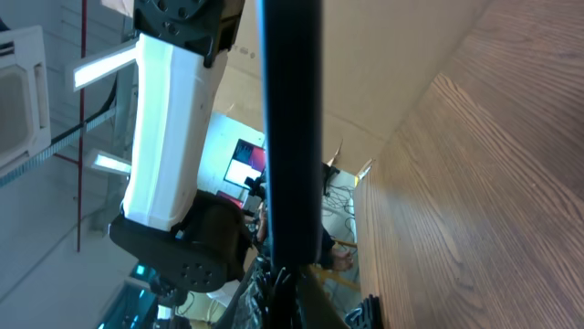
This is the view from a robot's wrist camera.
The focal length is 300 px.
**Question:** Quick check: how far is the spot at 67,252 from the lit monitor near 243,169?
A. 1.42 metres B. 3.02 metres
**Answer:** B

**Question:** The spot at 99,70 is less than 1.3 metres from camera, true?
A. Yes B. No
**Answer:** B

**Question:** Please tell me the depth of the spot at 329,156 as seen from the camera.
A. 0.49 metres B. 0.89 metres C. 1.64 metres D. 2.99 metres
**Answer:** B

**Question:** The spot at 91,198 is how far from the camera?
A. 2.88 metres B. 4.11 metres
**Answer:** B

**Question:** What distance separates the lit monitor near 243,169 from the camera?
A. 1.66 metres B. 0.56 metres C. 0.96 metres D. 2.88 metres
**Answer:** D

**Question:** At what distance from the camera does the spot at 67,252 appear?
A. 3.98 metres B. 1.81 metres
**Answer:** A

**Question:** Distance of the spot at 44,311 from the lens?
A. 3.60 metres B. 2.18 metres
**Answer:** A

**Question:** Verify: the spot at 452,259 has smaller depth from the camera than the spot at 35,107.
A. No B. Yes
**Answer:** B

